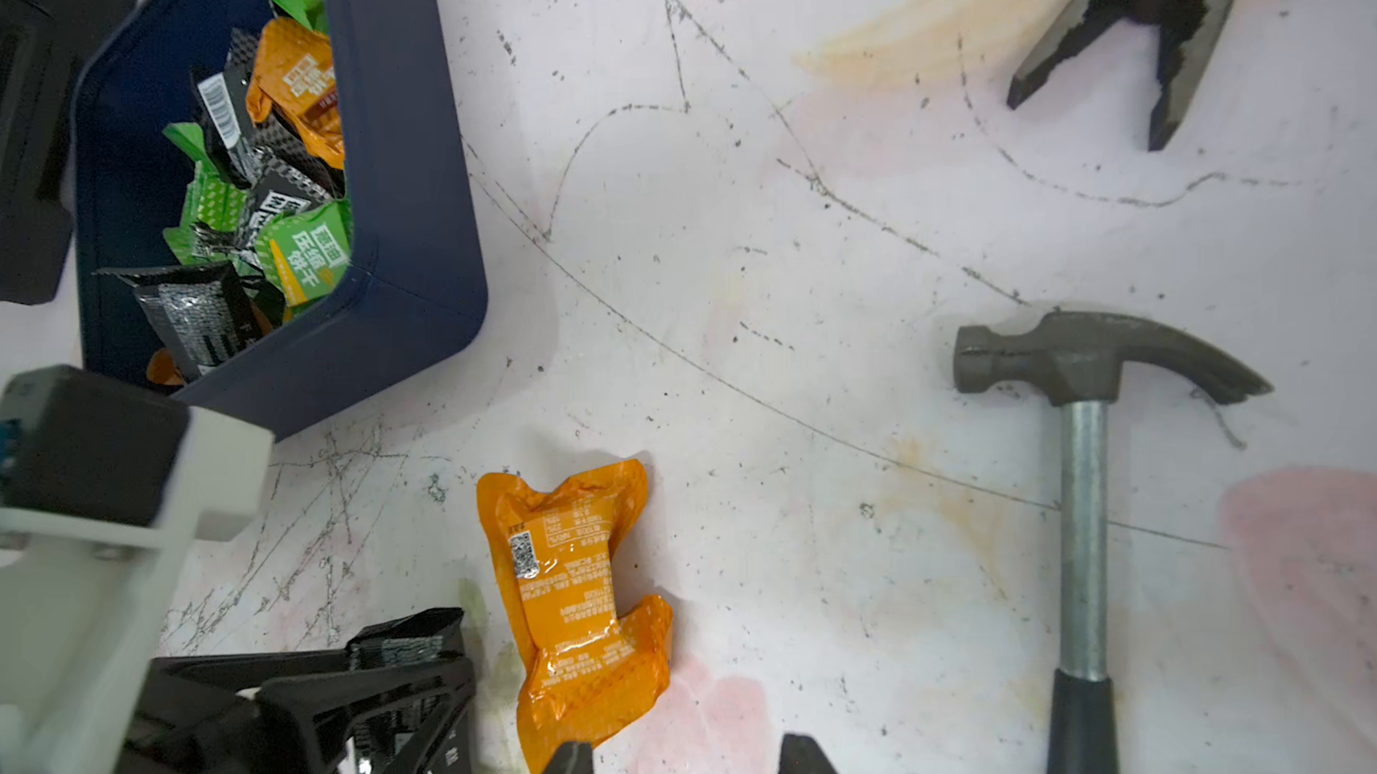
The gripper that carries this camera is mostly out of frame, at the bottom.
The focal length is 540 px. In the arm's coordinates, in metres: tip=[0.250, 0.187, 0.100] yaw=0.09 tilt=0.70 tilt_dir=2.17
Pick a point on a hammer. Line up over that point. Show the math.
Hammer: pixel (1070, 355)
Where the gripper would land: (786, 667)
Gap right in the picture: about 0.079 m
Gap up in the picture: about 0.082 m
Picture right, in the arm's axes = (cos(yaw), sin(yaw)) = (cos(0.09), sin(0.09)) = (0.996, 0.090)
Picture up, in the arm's axes = (-sin(yaw), cos(yaw)) = (-0.090, 0.996)
Move = gap right * picture right + gap up * picture up = 0.079 * (0.996, 0.090) + 0.082 * (-0.090, 0.996) = (0.071, 0.089) m
Goal = tip + move = (0.250, 0.187) + (0.071, 0.089) = (0.321, 0.276) m
Length of the move = sqrt(0.071^2 + 0.089^2) = 0.114 m
Already lined up (within 0.02 m)? 0.114 >= 0.02, so no
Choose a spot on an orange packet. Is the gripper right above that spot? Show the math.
Orange packet: pixel (598, 660)
Where the gripper would land: (786, 667)
Gap right in the picture: about -0.056 m
Gap up in the picture: about 0.002 m
Picture right, in the arm's axes = (cos(yaw), sin(yaw)) = (cos(0.09), sin(0.09)) = (0.996, 0.090)
Picture up, in the arm's axes = (-sin(yaw), cos(yaw)) = (-0.090, 0.996)
Move = gap right * picture right + gap up * picture up = -0.056 * (0.996, 0.090) + 0.002 * (-0.090, 0.996) = (-0.056, -0.003) m
Goal = tip + move = (0.250, 0.187) + (-0.056, -0.003) = (0.194, 0.184) m
Length of the move = sqrt((-0.056)^2 + (-0.003)^2) = 0.056 m
Lined up (within 0.02 m)? 0.056 >= 0.02, so no
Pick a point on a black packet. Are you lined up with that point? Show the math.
Black packet: pixel (196, 305)
Where the gripper would land: (786, 667)
Gap right in the picture: about -0.231 m
Gap up in the picture: about 0.127 m
Picture right, in the arm's axes = (cos(yaw), sin(yaw)) = (cos(0.09), sin(0.09)) = (0.996, 0.090)
Picture up, in the arm's axes = (-sin(yaw), cos(yaw)) = (-0.090, 0.996)
Move = gap right * picture right + gap up * picture up = -0.231 * (0.996, 0.090) + 0.127 * (-0.090, 0.996) = (-0.242, 0.106) m
Goal = tip + move = (0.250, 0.187) + (-0.242, 0.106) = (0.008, 0.293) m
Length of the move = sqrt((-0.242)^2 + 0.106^2) = 0.264 m
Lined up (within 0.02 m)? 0.264 >= 0.02, so no
